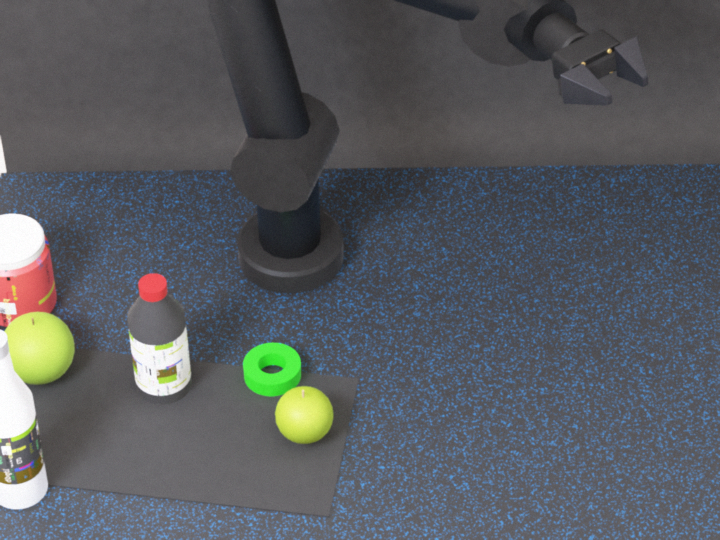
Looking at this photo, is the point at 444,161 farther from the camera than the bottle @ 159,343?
yes
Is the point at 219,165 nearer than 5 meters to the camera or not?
yes
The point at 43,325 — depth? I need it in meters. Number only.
2.53
